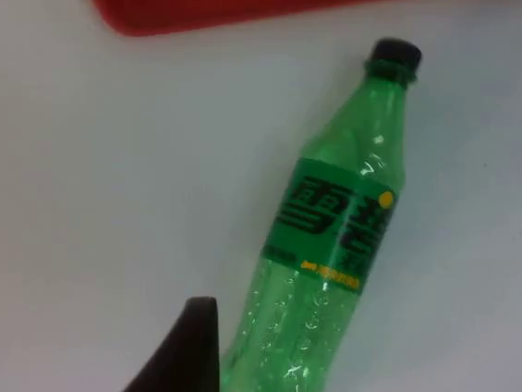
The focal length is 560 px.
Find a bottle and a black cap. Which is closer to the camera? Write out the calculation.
Bottle: at (346, 181), depth ≈ 29.7 cm
Black cap: at (390, 49), depth ≈ 32.9 cm
Compare the depths: 29.7 < 32.9
Closer to the camera: bottle
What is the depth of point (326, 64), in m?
0.37
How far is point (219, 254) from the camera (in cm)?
35.6
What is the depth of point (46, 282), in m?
0.36
